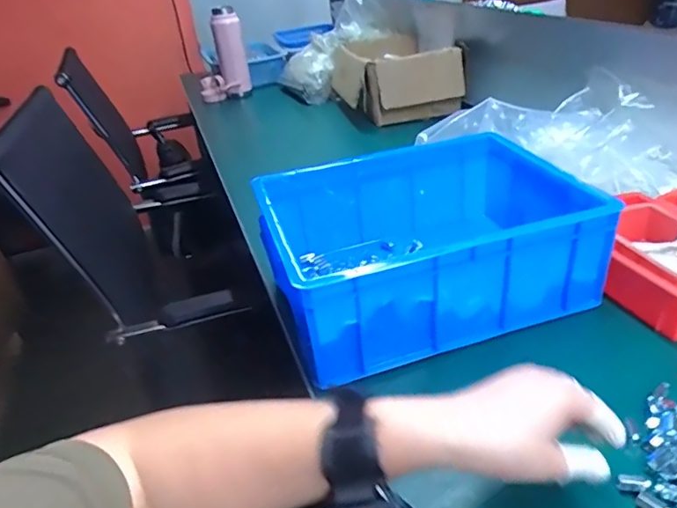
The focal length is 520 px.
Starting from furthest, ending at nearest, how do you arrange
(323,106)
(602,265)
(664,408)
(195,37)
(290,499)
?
(195,37)
(323,106)
(602,265)
(664,408)
(290,499)

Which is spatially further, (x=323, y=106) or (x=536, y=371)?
(x=323, y=106)

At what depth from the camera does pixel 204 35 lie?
98.44 inches

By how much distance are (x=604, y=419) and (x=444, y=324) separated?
18.9cm

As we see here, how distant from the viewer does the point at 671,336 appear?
19.72 inches

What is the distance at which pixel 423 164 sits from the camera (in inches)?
27.74

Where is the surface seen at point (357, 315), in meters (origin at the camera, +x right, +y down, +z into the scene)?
(0.018, 0.056, 0.475)

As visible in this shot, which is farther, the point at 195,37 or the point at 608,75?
the point at 195,37

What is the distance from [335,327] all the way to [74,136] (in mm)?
926

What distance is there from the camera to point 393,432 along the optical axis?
0.327m

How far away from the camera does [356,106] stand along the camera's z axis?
3.778 feet

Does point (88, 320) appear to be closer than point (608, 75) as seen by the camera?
No

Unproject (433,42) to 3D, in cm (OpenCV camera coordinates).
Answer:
(25.3, -56.1, 136.1)

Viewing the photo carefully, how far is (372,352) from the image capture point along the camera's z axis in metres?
0.506

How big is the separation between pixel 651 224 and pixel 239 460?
0.572 m

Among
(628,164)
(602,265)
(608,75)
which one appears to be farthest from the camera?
(608,75)

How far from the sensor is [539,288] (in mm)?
526

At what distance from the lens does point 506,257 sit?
1.602 ft

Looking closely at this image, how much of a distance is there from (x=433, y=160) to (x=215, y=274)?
102.3 cm

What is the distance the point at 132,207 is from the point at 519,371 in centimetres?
112.4

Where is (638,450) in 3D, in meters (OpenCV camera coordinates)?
(0.239, 0.156, 0.400)

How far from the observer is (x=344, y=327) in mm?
478

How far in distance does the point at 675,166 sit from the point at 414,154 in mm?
380
